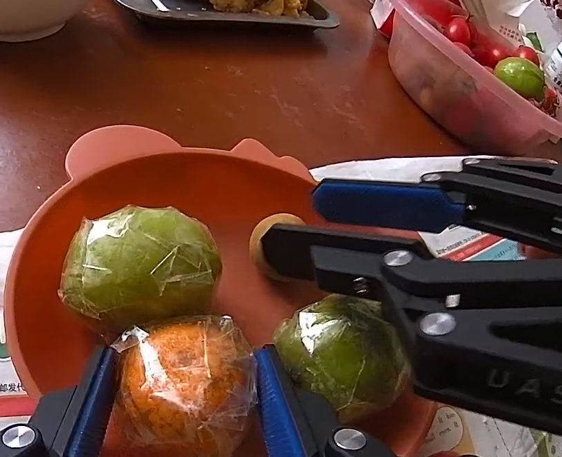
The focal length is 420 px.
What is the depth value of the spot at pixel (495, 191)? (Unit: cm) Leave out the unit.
14.1

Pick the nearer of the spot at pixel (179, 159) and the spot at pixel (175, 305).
spot at pixel (175, 305)

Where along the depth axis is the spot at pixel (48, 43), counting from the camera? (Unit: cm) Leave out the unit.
23.4

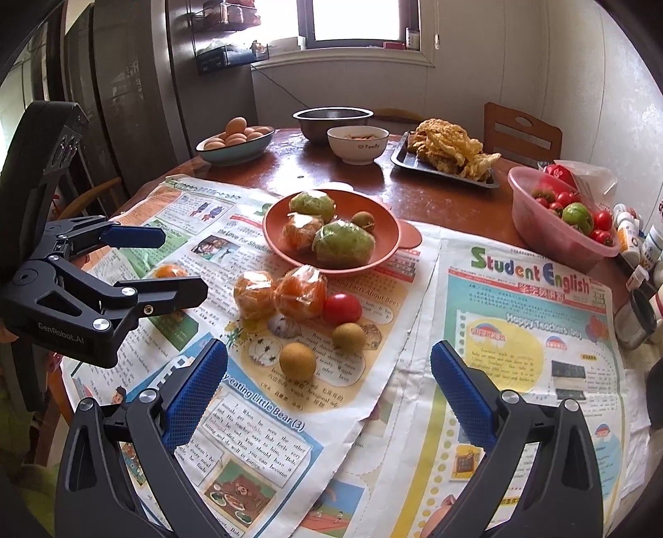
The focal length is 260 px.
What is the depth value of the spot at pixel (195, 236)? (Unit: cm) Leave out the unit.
30.1

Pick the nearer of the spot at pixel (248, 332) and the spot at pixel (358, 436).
spot at pixel (358, 436)

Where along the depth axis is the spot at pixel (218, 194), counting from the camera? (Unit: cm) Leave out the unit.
37.5

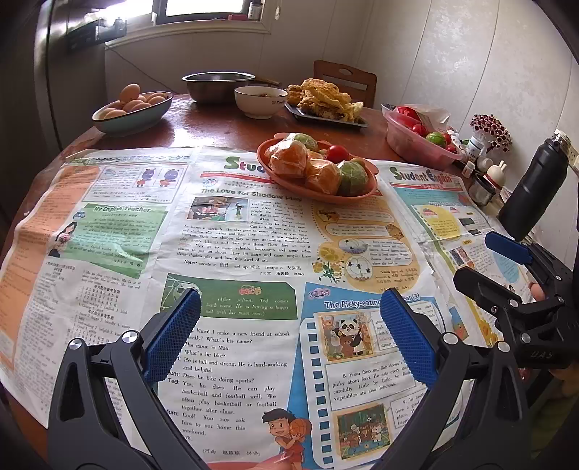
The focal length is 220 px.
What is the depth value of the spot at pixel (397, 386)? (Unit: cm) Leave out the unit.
12.5

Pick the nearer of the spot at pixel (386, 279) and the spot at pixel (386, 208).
spot at pixel (386, 279)

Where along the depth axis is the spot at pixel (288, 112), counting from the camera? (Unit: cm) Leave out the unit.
48.7

